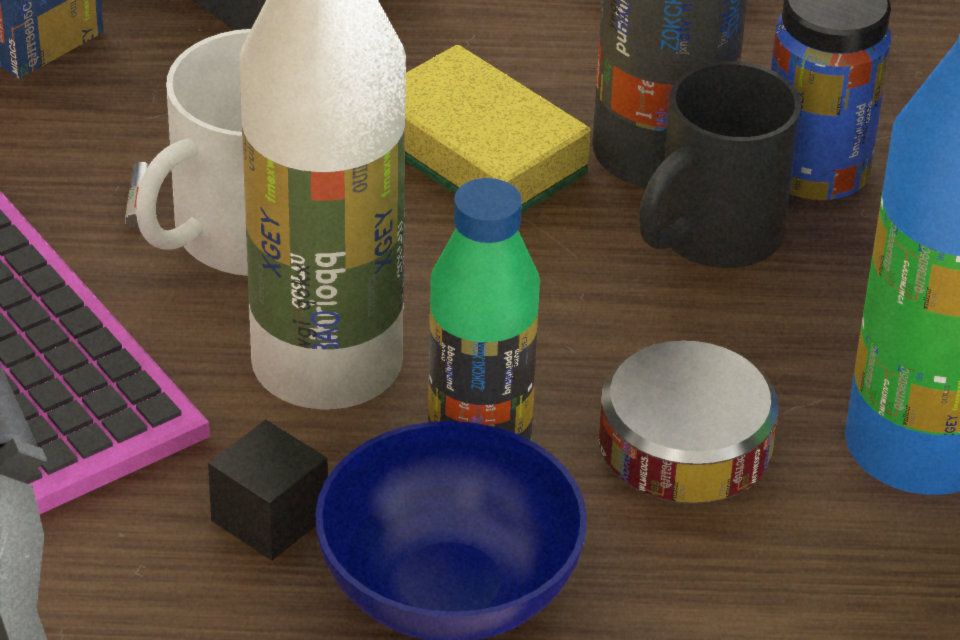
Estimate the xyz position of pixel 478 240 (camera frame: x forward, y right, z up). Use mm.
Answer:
(1250, -1, 35)

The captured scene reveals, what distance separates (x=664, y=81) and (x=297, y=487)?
1.056 feet

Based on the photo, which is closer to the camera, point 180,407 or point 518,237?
point 518,237

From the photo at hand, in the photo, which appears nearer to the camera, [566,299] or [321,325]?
[321,325]

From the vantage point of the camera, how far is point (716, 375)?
4.433 ft

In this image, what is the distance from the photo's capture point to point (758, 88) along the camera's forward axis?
4.792 feet

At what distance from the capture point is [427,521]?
1.31 metres

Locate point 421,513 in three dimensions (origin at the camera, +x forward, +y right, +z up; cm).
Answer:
(131.3, -2.7, -9.1)

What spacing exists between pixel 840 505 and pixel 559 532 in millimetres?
145

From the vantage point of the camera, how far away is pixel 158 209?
148.8 centimetres

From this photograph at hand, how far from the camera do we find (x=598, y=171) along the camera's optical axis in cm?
152.1

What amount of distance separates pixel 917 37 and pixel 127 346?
51.8 cm

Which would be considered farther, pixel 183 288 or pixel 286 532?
pixel 183 288

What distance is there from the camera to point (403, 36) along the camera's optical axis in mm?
1608

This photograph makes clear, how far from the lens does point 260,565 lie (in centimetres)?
129.9

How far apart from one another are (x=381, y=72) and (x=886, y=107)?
412mm

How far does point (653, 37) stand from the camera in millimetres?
1446
